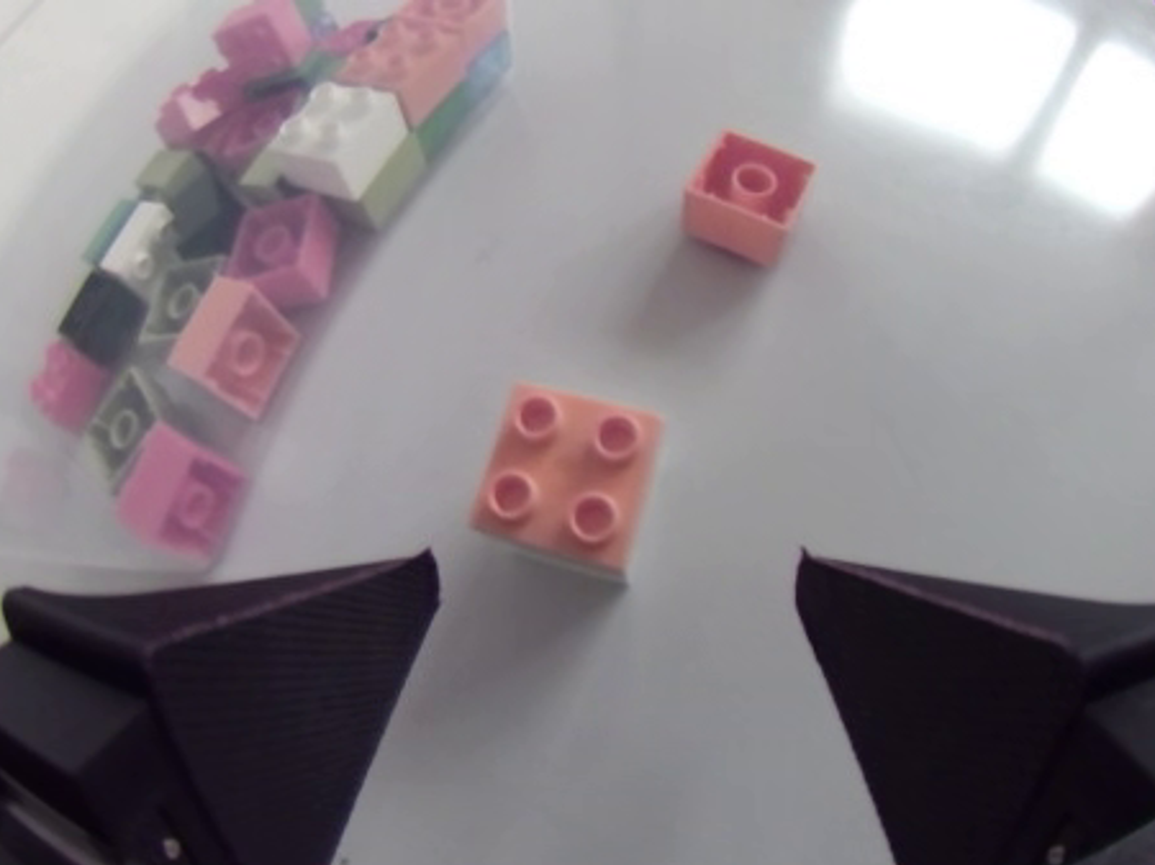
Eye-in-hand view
For a robot that picked up the orange-on-white four-stud duplo brick at (571, 481), which way would it carry it to reach the small orange brick at (745, 196), left or right in the frame? right
From the orange-on-white four-stud duplo brick at (571, 481), which vertical direction in the image leads to the small orange brick at (745, 196)? Say up or down. up
Does the orange-on-white four-stud duplo brick at (571, 481) have a width larger than 5 centimetres? Yes or no? no
